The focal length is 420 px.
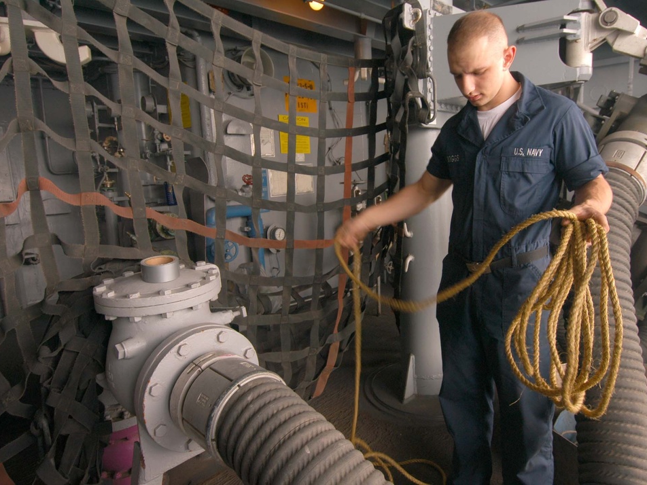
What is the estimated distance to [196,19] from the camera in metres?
2.71

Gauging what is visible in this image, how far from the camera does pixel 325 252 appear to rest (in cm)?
401

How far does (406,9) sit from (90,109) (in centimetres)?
263

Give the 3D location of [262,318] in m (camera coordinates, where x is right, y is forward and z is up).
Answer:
(-0.26, 1.78, -0.32)

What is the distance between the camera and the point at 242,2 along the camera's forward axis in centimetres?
254

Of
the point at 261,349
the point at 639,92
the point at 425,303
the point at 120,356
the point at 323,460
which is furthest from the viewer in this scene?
the point at 639,92

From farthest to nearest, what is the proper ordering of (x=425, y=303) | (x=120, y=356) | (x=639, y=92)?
(x=639, y=92) > (x=425, y=303) > (x=120, y=356)

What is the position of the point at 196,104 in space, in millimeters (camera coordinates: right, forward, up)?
(-906, 3022, 989)

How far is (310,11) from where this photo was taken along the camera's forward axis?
2.91 meters

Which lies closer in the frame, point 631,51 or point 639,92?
point 631,51

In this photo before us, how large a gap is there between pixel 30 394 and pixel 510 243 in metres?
2.79

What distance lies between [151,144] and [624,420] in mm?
3291

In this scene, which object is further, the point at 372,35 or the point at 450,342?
the point at 372,35

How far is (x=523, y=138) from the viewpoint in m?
1.33

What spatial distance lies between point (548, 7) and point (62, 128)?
3.72 metres

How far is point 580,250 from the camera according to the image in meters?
1.04

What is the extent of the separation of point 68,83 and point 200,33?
7.03 feet

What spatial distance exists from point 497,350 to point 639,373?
1.55 ft

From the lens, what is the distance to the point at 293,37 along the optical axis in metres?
3.45

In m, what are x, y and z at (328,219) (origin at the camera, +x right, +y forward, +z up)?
(0.05, 3.99, 0.22)

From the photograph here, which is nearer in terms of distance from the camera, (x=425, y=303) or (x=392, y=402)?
(x=425, y=303)

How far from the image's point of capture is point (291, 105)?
1948 mm

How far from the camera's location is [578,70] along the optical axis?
1.98m
